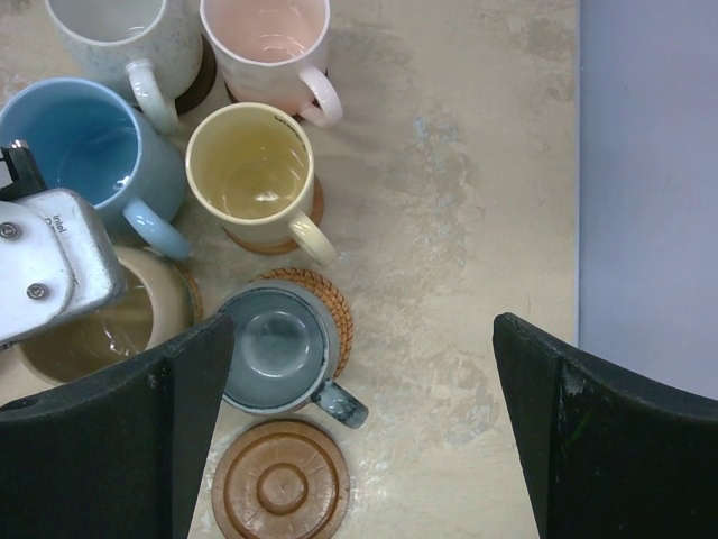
Query: If this photo were cropped to just its left half, would most of the blue cup at [93, 146] survive the crop?
Result: Yes.
Query: To help a person at the camera spot the blue cup at [93, 146], should I tell them it's right or left of the grey-blue cup at [285, 358]?
Result: Left.
